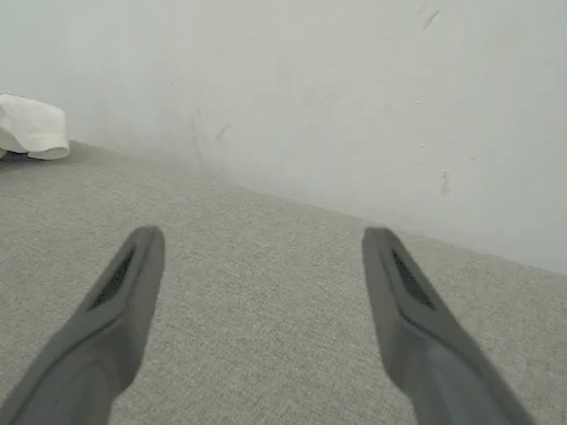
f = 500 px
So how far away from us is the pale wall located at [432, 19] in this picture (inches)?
Close to 14.1 inches.
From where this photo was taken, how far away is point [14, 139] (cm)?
I'd say 40.5 centimetres.
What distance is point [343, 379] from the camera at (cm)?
It's 20.9 centimetres away.
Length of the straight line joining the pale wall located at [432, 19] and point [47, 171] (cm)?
32.6 centimetres
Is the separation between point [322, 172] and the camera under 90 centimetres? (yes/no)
yes
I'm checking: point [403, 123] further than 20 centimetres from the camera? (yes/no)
yes
